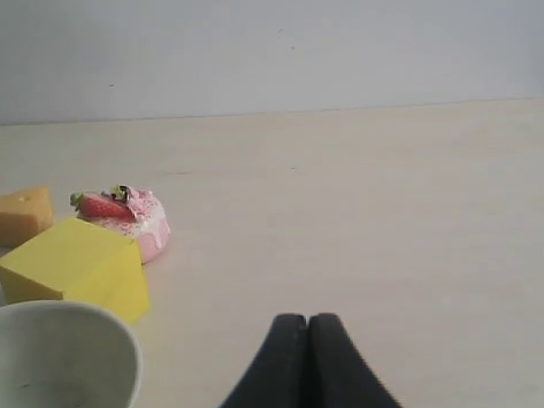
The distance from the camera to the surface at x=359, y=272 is 424 millimeters.
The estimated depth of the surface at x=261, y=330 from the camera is 377 millimeters.
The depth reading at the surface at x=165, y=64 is 644 millimeters.
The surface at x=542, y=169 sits 552 millimeters from the camera.
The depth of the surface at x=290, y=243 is 459 millimeters.
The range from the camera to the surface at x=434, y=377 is 339 millimeters.
